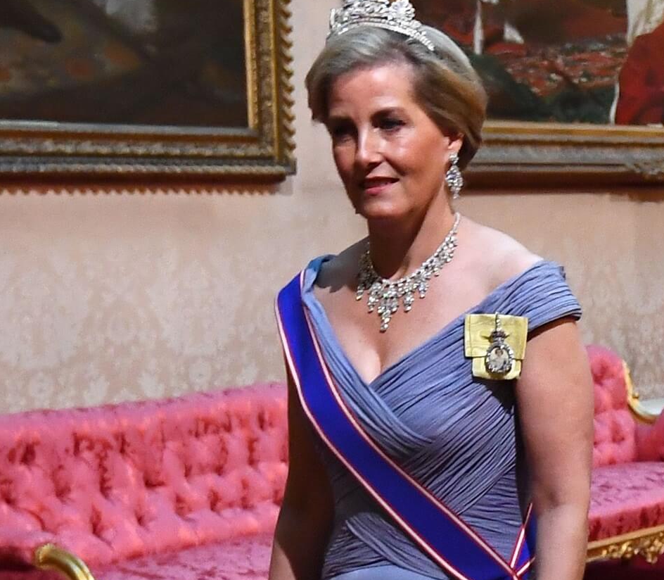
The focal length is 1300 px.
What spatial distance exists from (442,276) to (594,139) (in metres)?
5.32

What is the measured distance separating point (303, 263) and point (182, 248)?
2.16 ft

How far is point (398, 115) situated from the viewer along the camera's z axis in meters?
1.65

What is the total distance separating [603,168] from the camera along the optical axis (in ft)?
22.5

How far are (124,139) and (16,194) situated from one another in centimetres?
48

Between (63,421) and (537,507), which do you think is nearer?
(537,507)

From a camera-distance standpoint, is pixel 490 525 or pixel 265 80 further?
pixel 265 80

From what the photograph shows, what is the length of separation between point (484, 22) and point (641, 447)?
2.28 metres

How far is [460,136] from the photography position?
1.71 meters

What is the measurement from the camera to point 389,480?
63.9 inches

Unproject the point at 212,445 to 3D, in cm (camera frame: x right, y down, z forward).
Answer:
(-47, 60, 507)

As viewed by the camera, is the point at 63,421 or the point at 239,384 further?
the point at 239,384

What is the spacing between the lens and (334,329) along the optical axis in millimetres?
1770

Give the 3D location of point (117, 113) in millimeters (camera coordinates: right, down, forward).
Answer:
(-836, -688, 5101)

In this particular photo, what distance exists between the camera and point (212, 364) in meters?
5.51

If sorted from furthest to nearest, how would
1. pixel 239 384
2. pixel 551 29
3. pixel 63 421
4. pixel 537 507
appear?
pixel 551 29, pixel 239 384, pixel 63 421, pixel 537 507

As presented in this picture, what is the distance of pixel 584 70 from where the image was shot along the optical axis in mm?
6862

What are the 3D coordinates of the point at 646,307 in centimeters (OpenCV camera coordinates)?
(176, 10, 724)

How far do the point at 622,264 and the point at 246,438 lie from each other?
2842 mm

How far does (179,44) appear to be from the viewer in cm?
527

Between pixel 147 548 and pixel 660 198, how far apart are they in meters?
3.97

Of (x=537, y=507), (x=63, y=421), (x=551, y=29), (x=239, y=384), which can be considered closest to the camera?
(x=537, y=507)

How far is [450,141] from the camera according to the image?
67.2 inches
